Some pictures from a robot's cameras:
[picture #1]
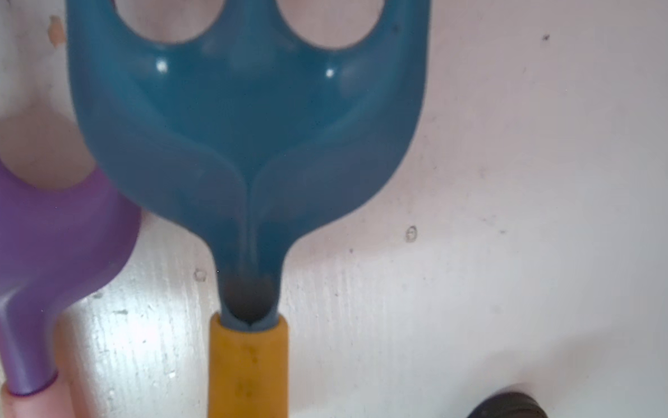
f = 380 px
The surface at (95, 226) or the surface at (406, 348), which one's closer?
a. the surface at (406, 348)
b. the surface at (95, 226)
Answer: b. the surface at (95, 226)
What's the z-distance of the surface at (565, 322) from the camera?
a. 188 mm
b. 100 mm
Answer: a. 188 mm
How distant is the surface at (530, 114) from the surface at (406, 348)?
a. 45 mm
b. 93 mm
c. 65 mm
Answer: b. 93 mm
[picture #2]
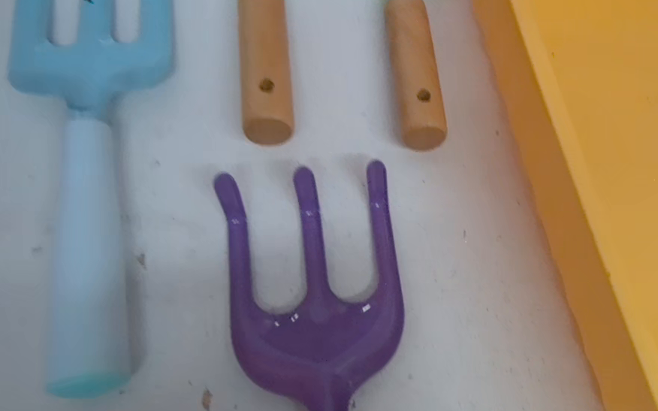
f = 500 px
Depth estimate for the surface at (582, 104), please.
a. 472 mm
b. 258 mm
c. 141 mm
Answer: b. 258 mm
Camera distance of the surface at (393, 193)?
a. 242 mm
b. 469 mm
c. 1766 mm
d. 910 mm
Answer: a. 242 mm
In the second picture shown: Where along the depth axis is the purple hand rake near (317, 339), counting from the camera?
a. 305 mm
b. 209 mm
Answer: b. 209 mm
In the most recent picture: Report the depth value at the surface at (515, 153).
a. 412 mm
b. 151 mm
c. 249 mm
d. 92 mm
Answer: c. 249 mm
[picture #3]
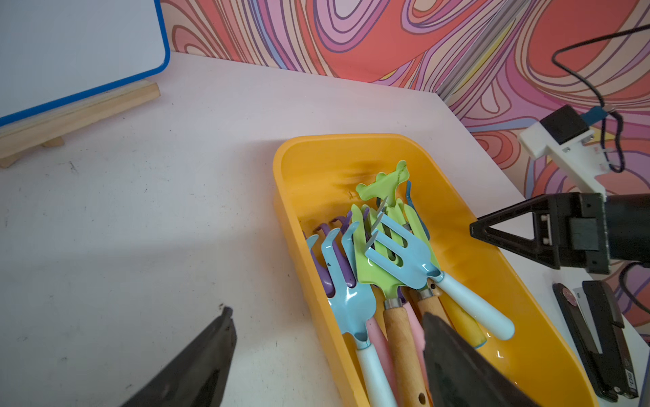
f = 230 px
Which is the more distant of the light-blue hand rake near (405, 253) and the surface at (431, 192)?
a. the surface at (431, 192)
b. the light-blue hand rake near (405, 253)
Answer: a. the surface at (431, 192)
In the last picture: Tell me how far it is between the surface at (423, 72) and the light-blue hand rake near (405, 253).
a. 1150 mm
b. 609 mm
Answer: b. 609 mm
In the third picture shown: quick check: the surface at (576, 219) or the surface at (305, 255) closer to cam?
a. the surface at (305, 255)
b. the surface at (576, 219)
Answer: a. the surface at (305, 255)
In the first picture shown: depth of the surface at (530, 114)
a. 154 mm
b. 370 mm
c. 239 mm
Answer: a. 154 mm
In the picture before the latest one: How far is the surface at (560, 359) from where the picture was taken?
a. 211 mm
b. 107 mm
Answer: a. 211 mm
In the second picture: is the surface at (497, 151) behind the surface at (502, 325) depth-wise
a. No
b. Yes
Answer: b. Yes
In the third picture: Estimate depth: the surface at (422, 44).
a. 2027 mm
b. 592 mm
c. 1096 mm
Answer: b. 592 mm
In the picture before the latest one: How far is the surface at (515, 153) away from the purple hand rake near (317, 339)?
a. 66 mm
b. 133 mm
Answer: b. 133 mm
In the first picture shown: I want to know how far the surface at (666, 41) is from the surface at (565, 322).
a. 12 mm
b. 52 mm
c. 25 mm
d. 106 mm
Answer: d. 106 mm
